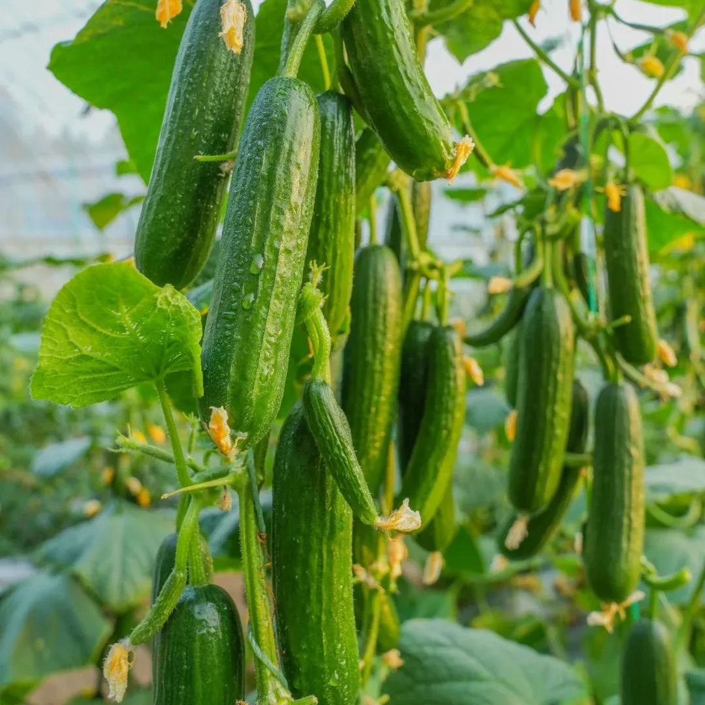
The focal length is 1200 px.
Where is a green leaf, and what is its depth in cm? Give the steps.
Pixel: (114, 335)
Opposite edges: (40, 361), (196, 310)
Span in the image = √((196 - 40)² + (361 - 310)²) = 164 px
Real span ≈ 6.9 cm
Depth = focal length × real span / span in the image = 1200 × 6.9 / 164 = 50.5 cm
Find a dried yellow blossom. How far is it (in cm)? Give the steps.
Pixel: (117, 669)
Opposite edges: (115, 701), (123, 639)
Span in the image = √((123 - 115)² + (701 - 639)²) = 63 px
Real span ≈ 2.6 cm
Depth = focal length × real span / span in the image = 1200 × 2.6 / 63 = 49.5 cm
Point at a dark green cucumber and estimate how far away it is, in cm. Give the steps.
Pixel: (262, 259)
Opposite edges: (239, 446), (290, 79)
Span in the image = √((290 - 239)² + (446 - 79)²) = 371 px
Real span ≈ 15.3 cm
Depth = focal length × real span / span in the image = 1200 × 15.3 / 371 = 49.5 cm
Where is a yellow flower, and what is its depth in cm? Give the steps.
Pixel: (460, 156)
Opposite edges: (448, 179), (469, 138)
Span in the image = √((469 - 448)² + (179 - 138)²) = 46 px
Real span ≈ 2.1 cm
Depth = focal length × real span / span in the image = 1200 × 2.1 / 46 = 54.8 cm
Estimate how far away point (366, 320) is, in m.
0.64
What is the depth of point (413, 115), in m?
0.53
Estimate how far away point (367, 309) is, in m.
0.64
